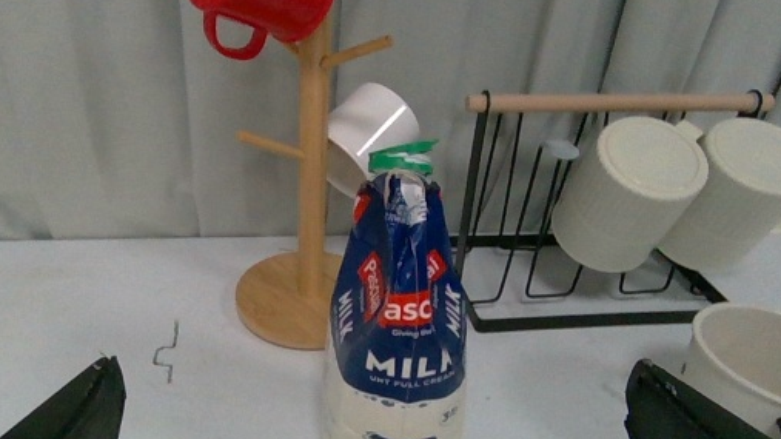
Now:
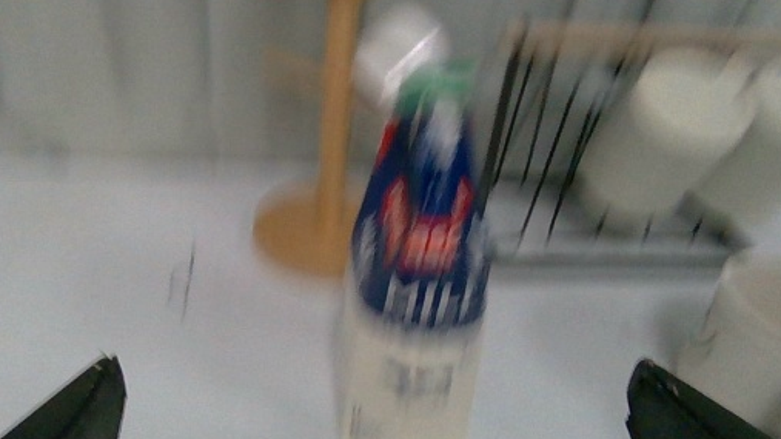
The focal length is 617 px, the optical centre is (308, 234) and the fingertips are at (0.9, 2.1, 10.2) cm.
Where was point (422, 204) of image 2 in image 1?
[394, 280]
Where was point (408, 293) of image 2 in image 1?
[386, 366]
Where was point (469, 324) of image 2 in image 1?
[448, 394]
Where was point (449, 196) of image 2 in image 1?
[419, 272]
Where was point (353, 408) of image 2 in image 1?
out of view
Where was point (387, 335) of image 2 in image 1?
[368, 407]
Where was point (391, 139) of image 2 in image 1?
[362, 217]
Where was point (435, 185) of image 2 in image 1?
[405, 262]
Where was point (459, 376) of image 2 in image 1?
out of view
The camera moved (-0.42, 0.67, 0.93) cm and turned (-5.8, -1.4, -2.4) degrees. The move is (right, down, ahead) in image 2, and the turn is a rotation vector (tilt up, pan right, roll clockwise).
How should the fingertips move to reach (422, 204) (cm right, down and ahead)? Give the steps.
Same point in image 1: (394, 280)
Lens distortion: small, but the shift is too small to rely on once the turn is undone
Estimated depth ~ 24.6 cm
Right of the camera = (x - centre x) * depth / focal length = (422 - 308) * 24.6 / 617 = 4.5 cm
Down from the camera = (y - centre y) * depth / focal length = (204 - 234) * 24.6 / 617 = -1.2 cm
From the fingertips = (right, down, depth) - fingertips = (4.5, -1.2, 24.6) - (0.9, 2.1, 10.2) = (3.6, -3.3, 14.4) cm
Would closing now pinch that exact spot? no
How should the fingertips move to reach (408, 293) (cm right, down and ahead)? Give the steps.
Same point in image 1: (386, 366)
Lens distortion: small
With the camera's turn undone = (386, 366) rotated by (5.8, 1.4, 2.4) degrees = (396, 306)
Parallax in y = 306 - 293 = 13 px
Pixels from centre = 306 - 234 = 72 px
Depth = (focal length * move down - pixels from centre * move ahead) / parallax = (617 * 0.67 - 72 * 0.93) / 13 = (413.39 - 66.96) / 13 = 346.43 / 13 = 26.6 cm
Right of the camera = (x - centre x) * depth / focal length = (408 - 308) * 26.6 / 617 = 4.3 cm
Down from the camera = (y - centre y) * depth / focal length = (293 - 234) * 26.6 / 617 = 2.5 cm
From the fingertips = (right, down, depth) - fingertips = (4.3, 2.5, 26.6) - (0.9, 2.1, 10.2) = (3.4, 0.4, 16.4) cm
Would closing now pinch that exact spot? no
